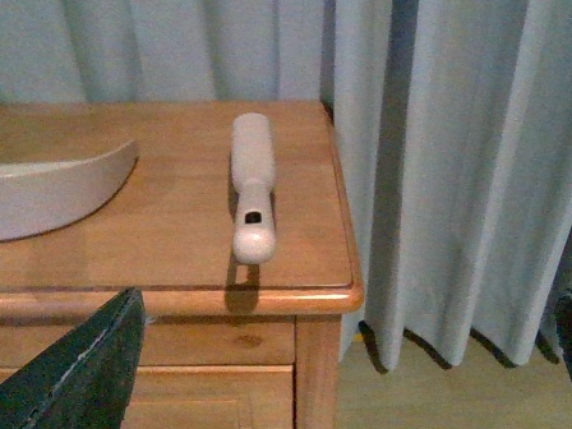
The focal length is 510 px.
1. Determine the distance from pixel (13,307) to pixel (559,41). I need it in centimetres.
Approximately 69.7cm.
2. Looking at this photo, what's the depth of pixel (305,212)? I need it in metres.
0.494m or so.
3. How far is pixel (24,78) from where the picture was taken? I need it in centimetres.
Roughly 72.5cm.
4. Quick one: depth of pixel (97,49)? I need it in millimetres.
Approximately 714mm.
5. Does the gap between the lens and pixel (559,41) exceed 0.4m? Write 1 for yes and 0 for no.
1
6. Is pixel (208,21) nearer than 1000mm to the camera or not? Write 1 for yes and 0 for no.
1
